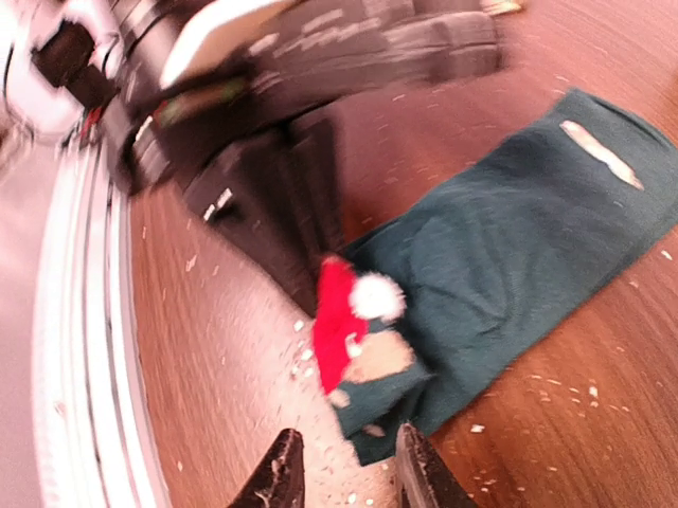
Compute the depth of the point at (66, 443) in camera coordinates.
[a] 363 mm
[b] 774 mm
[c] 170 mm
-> [c]
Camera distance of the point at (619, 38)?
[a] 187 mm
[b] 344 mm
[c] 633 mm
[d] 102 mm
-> [a]
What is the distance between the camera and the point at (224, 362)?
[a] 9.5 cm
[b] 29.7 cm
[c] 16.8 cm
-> [c]
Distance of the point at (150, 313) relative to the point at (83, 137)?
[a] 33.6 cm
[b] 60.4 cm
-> [a]
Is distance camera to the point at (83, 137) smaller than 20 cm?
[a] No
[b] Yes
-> [a]
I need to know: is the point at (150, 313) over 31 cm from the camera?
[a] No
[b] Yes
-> [a]
